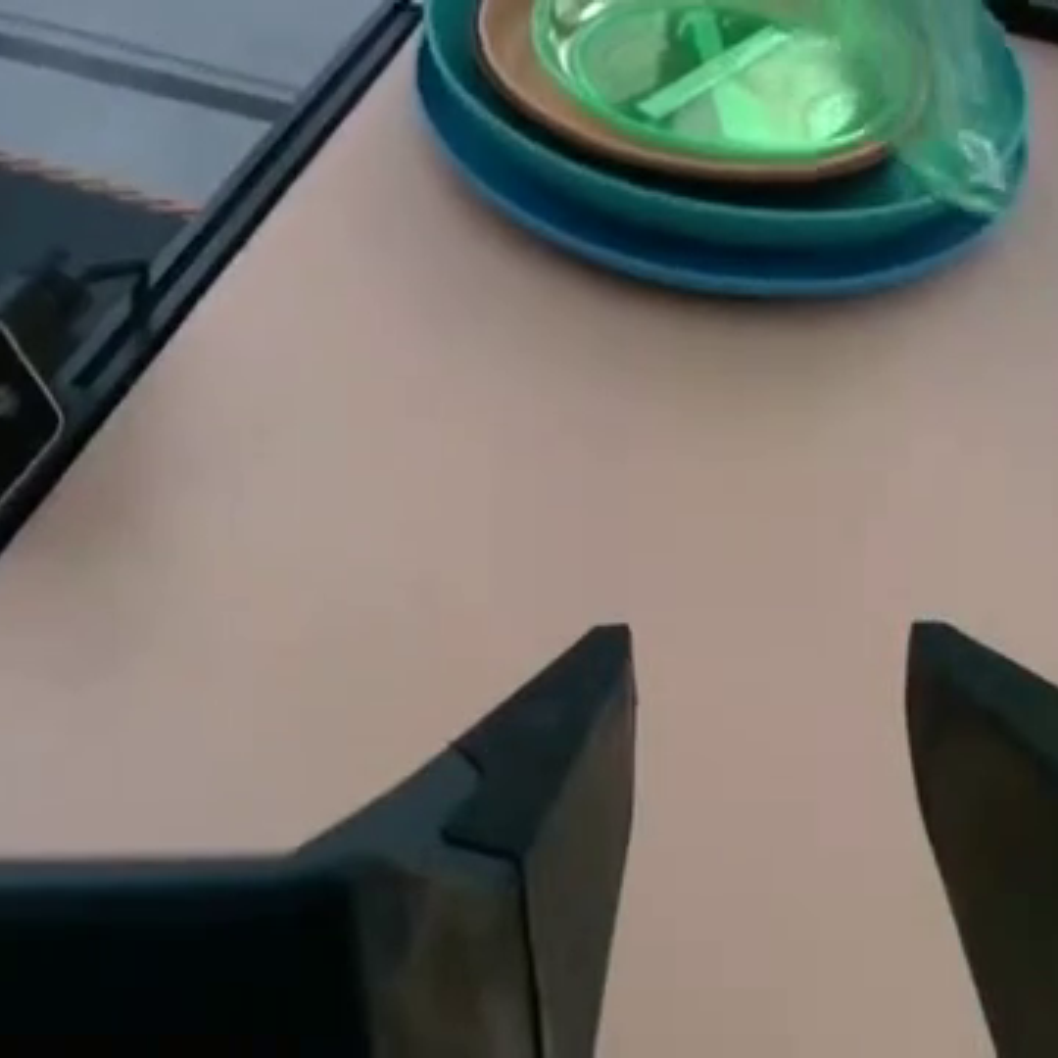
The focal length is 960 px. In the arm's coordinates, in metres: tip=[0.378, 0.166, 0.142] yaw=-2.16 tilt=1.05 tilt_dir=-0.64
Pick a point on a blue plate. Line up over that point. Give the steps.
Blue plate: at (680, 263)
Spot straight below the gripper: (658, 999)
Offset right in the image ≈ 0.001 m
Offset up in the image ≈ 0.231 m
Image right, in the arm's axes = (cos(yaw), sin(yaw)) = (cos(-2.16), sin(-2.16)) = (-0.556, -0.831)
Image up, in the arm's axes = (-sin(yaw), cos(yaw)) = (0.831, -0.556)
Move = offset right × image right + offset up × image up = 0.001 × (-0.556, -0.831) + 0.231 × (0.831, -0.556) = (0.191, -0.129) m
Target = tip + move = (0.378, 0.166) + (0.191, -0.129) = (0.569, 0.037) m
Length of the move = √(0.191² + (-0.129)²) = 0.230 m
Lined up to begin with (within 0.02 m)? 0.230 ≥ 0.02, so no
